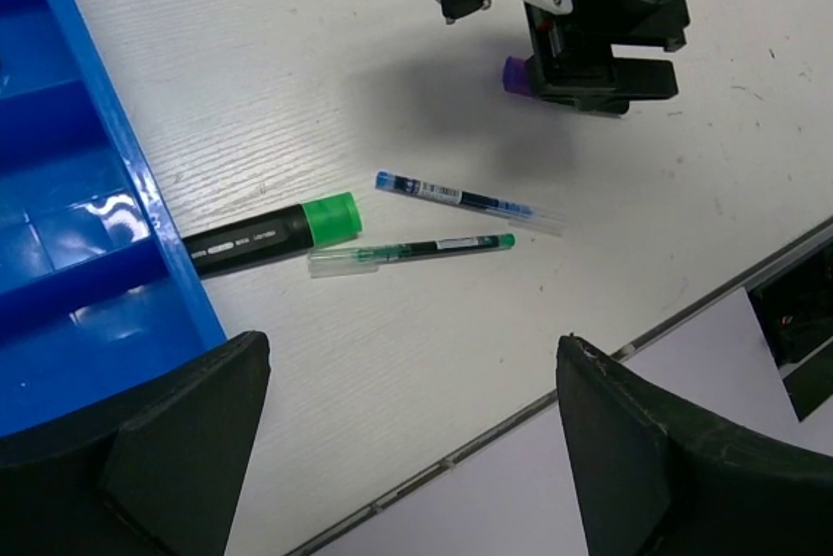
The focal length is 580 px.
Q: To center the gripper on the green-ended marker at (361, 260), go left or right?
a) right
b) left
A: b
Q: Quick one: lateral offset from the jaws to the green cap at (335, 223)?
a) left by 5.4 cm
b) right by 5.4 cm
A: a
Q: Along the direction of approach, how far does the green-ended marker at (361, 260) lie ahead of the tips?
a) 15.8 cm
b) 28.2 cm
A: a
